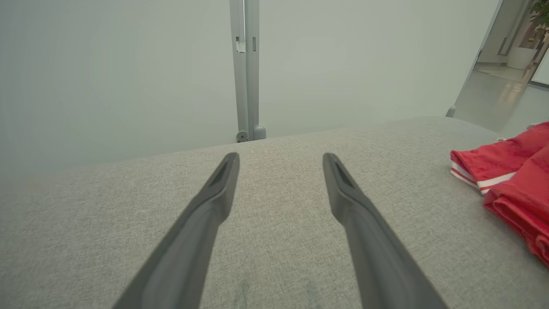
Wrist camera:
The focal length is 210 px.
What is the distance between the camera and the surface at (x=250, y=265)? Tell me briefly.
164 mm, roughly.
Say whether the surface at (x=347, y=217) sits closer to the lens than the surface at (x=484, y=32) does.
yes
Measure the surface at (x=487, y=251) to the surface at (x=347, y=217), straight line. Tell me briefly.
Looks like 207 mm.
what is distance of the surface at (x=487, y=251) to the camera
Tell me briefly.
Looks like 180 mm.
